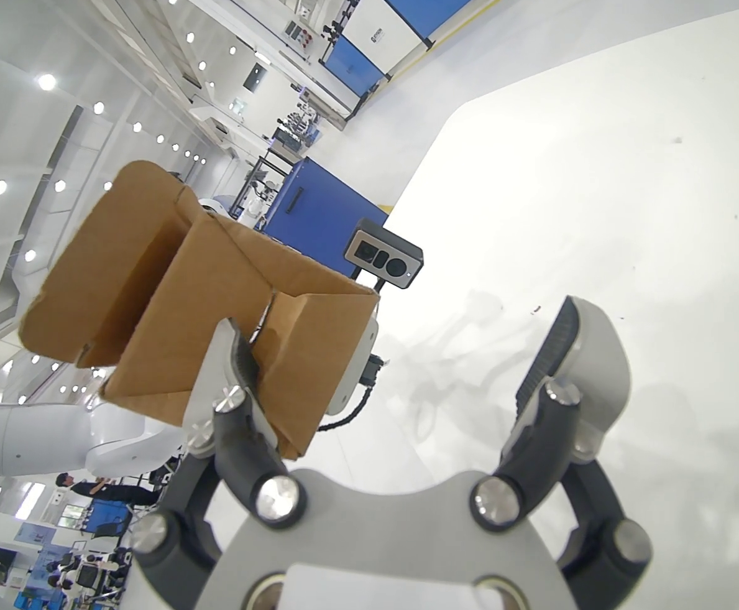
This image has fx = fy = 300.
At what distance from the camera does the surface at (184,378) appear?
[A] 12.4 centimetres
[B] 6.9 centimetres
A
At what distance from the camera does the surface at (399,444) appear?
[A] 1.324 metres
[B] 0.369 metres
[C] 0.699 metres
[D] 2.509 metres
B
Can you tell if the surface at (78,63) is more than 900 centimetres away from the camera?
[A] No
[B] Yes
A
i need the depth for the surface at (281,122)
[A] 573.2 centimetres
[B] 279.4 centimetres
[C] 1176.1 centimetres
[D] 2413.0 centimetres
A
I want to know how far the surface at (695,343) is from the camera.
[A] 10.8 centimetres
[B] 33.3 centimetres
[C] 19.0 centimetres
C
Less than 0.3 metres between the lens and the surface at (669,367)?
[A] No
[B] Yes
B
